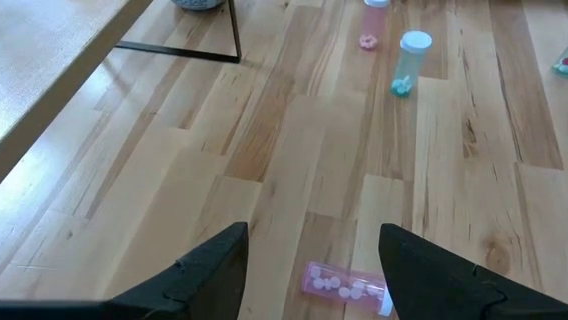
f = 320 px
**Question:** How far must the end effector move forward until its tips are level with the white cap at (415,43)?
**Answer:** about 228mm

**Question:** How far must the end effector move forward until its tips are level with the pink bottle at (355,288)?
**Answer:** about 100mm

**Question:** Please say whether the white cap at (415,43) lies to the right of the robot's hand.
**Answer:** yep

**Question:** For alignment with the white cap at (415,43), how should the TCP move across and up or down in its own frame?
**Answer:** 105mm to the right and 75mm up

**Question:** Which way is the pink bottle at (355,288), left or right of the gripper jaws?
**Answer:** right

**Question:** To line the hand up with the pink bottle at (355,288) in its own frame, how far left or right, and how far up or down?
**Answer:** 37mm to the right and 99mm down

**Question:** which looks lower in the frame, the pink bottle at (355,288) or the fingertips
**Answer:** the pink bottle at (355,288)

